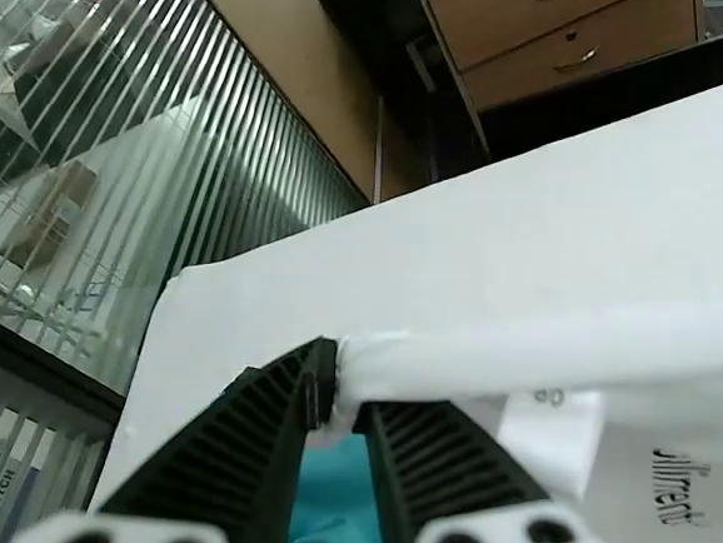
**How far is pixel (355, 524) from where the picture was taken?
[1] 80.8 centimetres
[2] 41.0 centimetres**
[2] 41.0 centimetres

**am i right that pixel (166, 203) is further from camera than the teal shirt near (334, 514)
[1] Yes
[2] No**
[1] Yes

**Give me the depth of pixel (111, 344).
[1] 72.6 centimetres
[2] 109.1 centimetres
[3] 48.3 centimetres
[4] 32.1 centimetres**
[1] 72.6 centimetres

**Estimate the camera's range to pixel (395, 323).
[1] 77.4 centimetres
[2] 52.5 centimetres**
[2] 52.5 centimetres

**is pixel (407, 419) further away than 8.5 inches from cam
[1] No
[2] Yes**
[1] No

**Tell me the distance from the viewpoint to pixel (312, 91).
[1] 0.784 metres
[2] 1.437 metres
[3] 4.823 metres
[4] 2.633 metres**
[2] 1.437 metres

